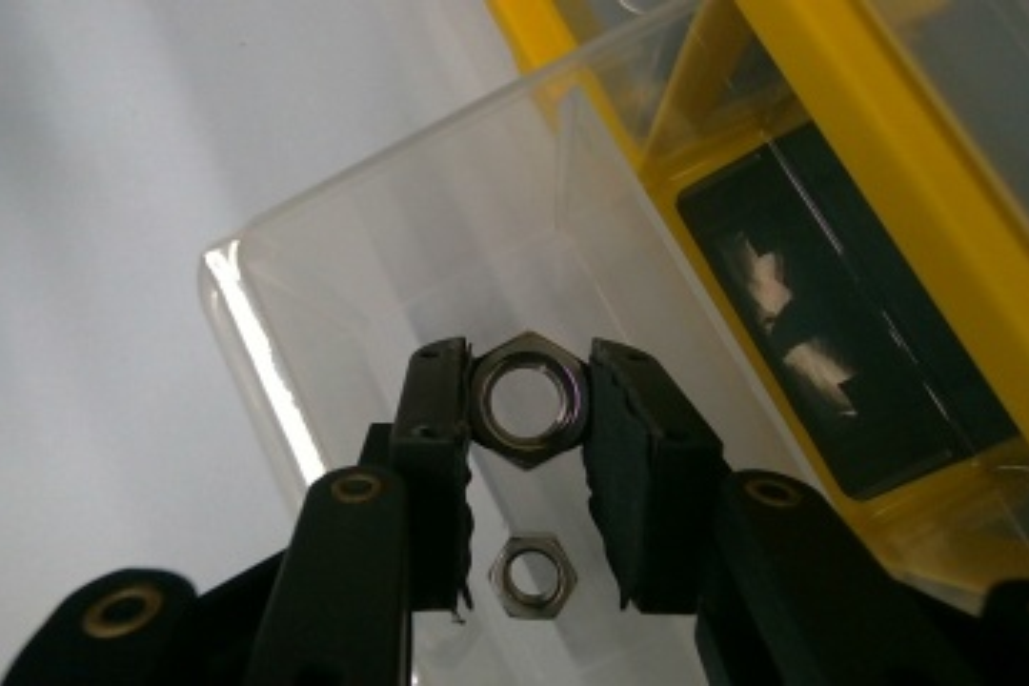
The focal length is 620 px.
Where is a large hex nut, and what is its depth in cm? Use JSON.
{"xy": [527, 353], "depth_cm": 11.1}
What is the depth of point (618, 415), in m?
0.087
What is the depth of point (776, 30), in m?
0.098
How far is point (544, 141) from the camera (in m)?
0.135
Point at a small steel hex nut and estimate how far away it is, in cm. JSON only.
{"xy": [527, 607], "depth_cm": 15.8}
